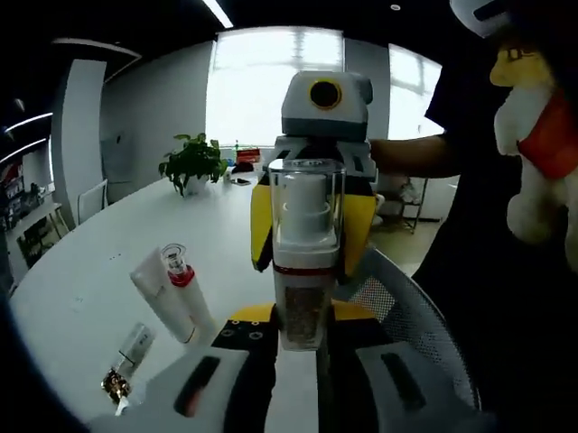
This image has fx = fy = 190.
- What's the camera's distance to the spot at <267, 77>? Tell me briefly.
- Around 78.3 inches.
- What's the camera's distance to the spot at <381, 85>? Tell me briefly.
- Around 75.9 inches.
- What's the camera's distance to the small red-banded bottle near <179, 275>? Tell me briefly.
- Around 9.1 inches.
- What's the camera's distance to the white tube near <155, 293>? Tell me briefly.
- Around 6.9 inches.
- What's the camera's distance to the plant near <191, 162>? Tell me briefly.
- Around 33.5 inches.
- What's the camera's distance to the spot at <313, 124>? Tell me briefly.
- Around 6.3 inches.
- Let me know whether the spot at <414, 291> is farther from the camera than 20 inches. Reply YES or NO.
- NO
